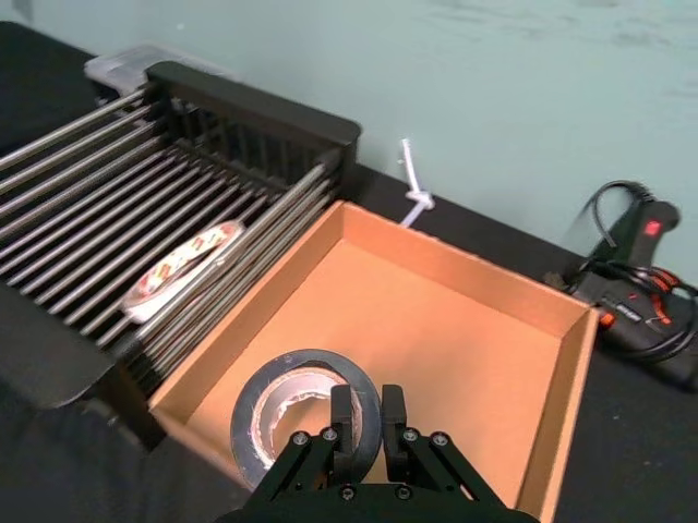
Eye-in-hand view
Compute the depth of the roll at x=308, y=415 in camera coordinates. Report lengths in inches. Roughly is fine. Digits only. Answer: 10
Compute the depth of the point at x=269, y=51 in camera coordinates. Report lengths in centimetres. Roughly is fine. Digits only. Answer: 44
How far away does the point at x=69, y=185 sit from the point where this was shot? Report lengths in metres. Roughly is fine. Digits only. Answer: 0.37
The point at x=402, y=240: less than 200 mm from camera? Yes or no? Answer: No.
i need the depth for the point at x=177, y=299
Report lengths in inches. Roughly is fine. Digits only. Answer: 9
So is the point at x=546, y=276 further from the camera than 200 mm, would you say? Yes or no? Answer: Yes.
